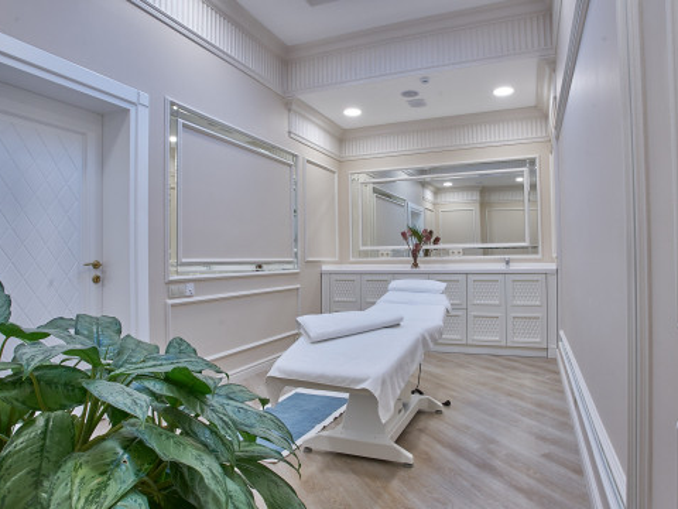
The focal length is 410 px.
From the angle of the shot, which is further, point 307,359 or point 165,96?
point 165,96

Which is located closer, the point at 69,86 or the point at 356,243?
the point at 69,86

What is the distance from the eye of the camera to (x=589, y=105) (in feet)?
4.80

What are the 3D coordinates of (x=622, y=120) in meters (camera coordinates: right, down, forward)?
(0.68, -0.32, 0.92)

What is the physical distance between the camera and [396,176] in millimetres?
5010

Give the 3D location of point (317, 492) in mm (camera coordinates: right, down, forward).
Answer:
(-87, 1029, 1775)

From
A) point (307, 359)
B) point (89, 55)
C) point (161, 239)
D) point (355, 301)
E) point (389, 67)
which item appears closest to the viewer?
point (307, 359)

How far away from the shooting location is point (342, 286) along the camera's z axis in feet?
15.6

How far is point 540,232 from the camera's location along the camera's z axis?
4297 millimetres

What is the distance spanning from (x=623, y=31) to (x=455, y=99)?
11.4ft

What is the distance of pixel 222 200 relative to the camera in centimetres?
338

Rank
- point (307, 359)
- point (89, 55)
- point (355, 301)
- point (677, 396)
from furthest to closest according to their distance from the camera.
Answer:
point (355, 301), point (89, 55), point (307, 359), point (677, 396)

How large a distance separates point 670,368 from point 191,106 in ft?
10.3

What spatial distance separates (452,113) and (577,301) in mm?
3044

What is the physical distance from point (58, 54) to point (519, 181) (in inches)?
162

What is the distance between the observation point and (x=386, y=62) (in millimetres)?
3626

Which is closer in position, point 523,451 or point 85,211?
point 523,451

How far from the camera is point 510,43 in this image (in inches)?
127

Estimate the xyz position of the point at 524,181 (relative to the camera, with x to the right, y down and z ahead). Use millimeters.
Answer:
(2092, -816, 4396)

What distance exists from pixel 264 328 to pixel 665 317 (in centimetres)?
337

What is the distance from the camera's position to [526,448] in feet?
6.74

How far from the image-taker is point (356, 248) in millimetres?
5198

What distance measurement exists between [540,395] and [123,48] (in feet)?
11.7
